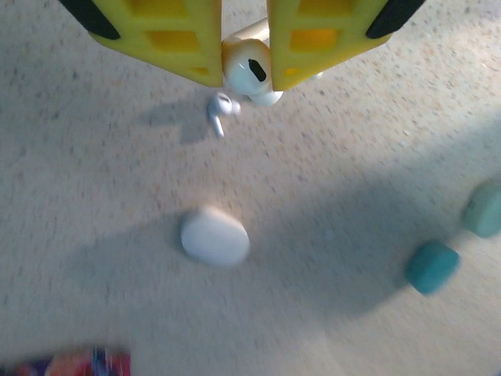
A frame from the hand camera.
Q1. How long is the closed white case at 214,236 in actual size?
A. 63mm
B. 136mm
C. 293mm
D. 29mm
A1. A.

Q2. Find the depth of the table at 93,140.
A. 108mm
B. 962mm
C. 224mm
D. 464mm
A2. C.

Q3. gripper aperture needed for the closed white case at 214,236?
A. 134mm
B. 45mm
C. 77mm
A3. B.

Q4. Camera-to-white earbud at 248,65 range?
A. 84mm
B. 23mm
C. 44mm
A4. A.

